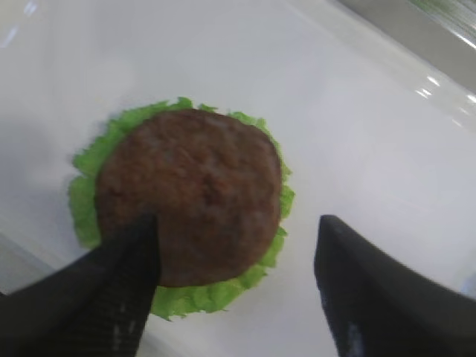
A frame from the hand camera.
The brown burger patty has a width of nine centimetres.
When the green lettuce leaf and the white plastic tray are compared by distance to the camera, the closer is the green lettuce leaf.
